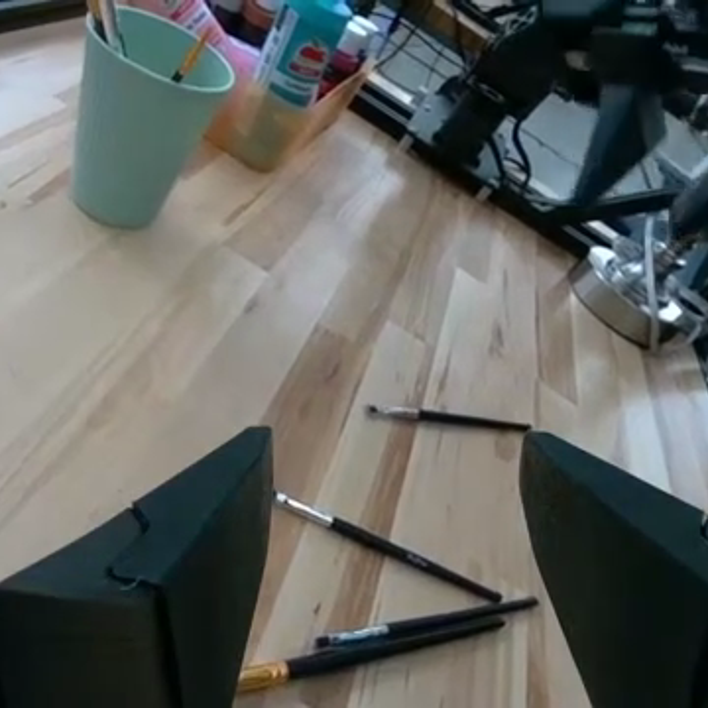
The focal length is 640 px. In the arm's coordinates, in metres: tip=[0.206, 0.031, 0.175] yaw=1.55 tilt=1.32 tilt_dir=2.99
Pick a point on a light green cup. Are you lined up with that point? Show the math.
Light green cup: at (144, 117)
Where the gripper would land, going straight down: below the picture
Offset right in the picture ≈ -0.098 m
Offset up in the picture ≈ 0.270 m
Picture right, in the arm's axes = (cos(yaw), sin(yaw)) = (cos(1.55), sin(1.55)) = (0.021, 1.000)
Picture up, in the arm's axes = (-sin(yaw), cos(yaw)) = (-1.000, 0.021)
Move = offset right × picture right + offset up × picture up = -0.098 × (0.021, 1.000) + 0.270 × (-1.000, 0.021) = (-0.272, -0.092) m
Goal = tip + move = (0.206, 0.031) + (-0.272, -0.092) = (-0.066, -0.061) m
Distance to move = √((-0.272)² + (-0.092)²) = 0.287 m
Lined up (within 0.02 m)? 0.287 ≥ 0.02, so no
